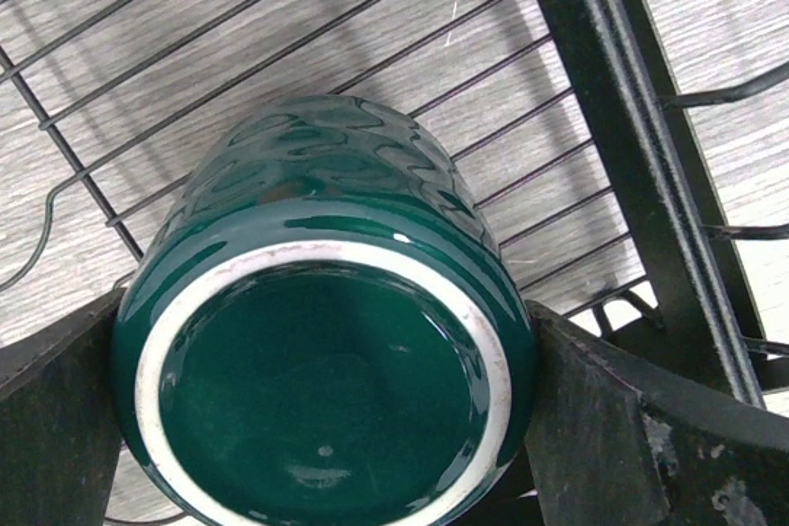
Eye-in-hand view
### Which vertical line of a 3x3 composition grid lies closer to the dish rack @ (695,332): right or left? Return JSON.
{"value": "right"}

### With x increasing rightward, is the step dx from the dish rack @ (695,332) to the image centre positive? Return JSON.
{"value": "no"}

